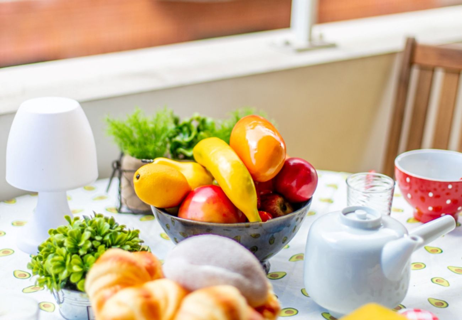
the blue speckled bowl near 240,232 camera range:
43.3 inches
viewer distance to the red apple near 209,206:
43.8 inches
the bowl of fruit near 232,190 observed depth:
43.9 inches
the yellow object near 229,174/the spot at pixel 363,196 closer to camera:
the yellow object near 229,174
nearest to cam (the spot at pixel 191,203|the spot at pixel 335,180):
the spot at pixel 191,203
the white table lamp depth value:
47.9 inches
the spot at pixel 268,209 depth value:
45.6 inches
